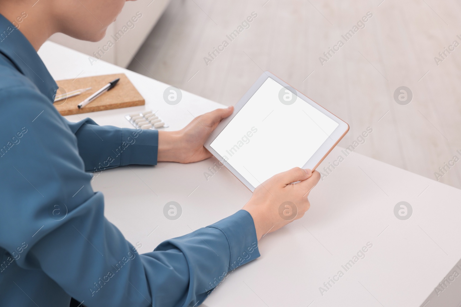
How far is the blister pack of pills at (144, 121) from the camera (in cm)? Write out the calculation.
Endpoints: (125, 116), (167, 126)
Real size ≈ 12.0 cm
Apparent size = √((167 - 125)² + (126 - 116)²) = 43 px
Focal length ≈ 390 px
Distance from the camera = focal length × real size / apparent size = 390 × 12.0 / 43 = 108.8 cm
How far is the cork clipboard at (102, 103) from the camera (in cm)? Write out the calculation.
Endpoints: (53, 103), (138, 92)
Real size ≈ 25.1 cm
Apparent size = √((138 - 53)² + (103 - 92)²) = 86 px
Distance from the camera = focal length × real size / apparent size = 390 × 25.1 / 86 = 113.8 cm
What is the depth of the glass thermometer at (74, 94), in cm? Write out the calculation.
Endpoints: (54, 99), (91, 88)
Real size ≈ 11.2 cm
Apparent size = √((91 - 54)² + (99 - 88)²) = 39 px
Distance from the camera = focal length × real size / apparent size = 390 × 11.2 / 39 = 112.0 cm
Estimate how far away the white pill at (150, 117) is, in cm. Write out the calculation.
Endpoints: (145, 118), (155, 115)
Real size ≈ 3.0 cm
Apparent size = √((155 - 145)² + (118 - 115)²) = 10 px
Distance from the camera = focal length × real size / apparent size = 390 × 3.0 / 10 = 117.0 cm
